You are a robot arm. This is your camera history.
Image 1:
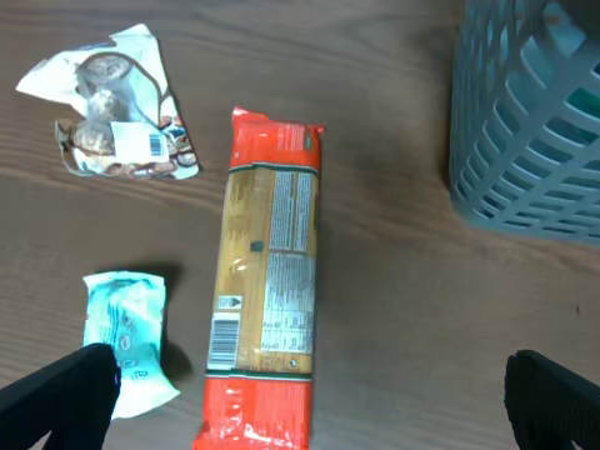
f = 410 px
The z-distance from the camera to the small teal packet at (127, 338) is 328 millimetres.
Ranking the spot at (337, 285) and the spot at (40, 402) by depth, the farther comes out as the spot at (337, 285).
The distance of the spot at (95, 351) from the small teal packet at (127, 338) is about 262 millimetres.
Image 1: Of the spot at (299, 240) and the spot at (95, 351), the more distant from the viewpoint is the spot at (299, 240).
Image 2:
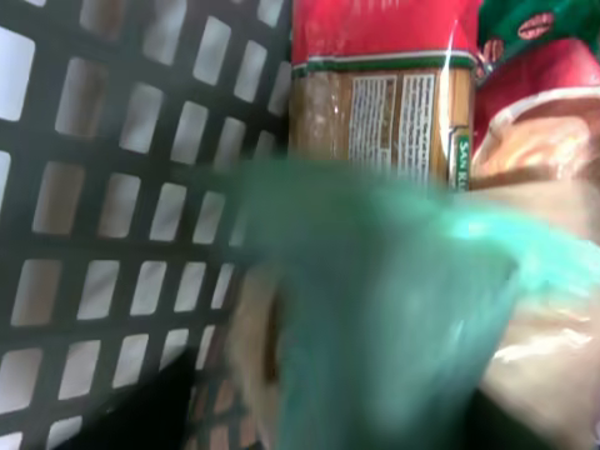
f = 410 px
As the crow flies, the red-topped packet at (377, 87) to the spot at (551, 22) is 63 millimetres.
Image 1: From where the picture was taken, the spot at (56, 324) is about 364 millimetres away.
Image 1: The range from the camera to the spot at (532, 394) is 82 millimetres.
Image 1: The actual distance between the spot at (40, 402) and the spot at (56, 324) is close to 342 millimetres.
